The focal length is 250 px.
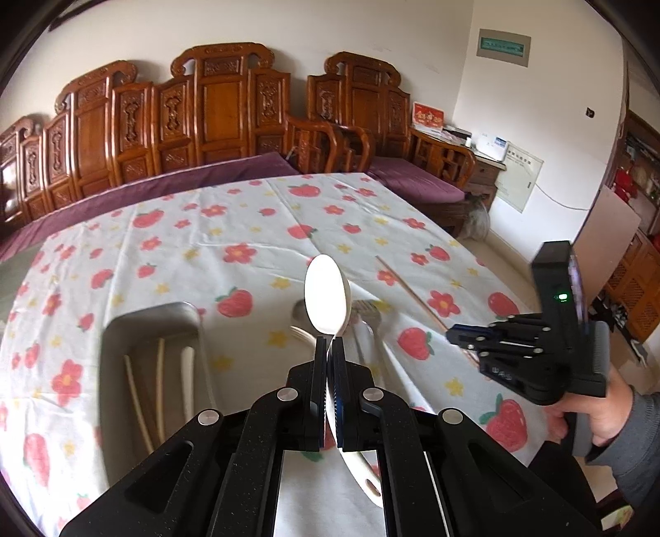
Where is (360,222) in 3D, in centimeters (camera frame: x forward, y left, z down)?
(51.0, -6.3, -12.0)

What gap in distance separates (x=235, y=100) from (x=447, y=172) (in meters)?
1.186

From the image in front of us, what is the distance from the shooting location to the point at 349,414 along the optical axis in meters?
0.073

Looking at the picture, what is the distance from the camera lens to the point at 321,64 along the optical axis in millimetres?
1011

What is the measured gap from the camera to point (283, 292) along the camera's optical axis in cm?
34.0

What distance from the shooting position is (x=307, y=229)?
463 mm

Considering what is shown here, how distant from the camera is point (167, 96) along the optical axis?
76.2 cm

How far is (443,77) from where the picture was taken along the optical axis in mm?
1280

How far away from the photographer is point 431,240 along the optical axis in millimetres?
501

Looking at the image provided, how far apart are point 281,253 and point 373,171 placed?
815 mm

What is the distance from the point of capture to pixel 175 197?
51.9cm

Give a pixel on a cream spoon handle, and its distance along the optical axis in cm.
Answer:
[188,384], 21.8 cm

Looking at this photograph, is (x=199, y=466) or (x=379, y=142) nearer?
(x=199, y=466)

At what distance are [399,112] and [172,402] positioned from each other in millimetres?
1733

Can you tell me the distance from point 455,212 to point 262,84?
3.828ft

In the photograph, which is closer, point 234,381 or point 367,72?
point 234,381

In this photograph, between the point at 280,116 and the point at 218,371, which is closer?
the point at 218,371

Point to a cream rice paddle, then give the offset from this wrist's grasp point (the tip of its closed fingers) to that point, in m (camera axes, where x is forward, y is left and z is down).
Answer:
(327, 299), offset (0.036, 0.001, -0.023)

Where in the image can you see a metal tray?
(108, 364)

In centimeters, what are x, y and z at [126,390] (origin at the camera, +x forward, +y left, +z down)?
(19.1, 22.2, 12.0)
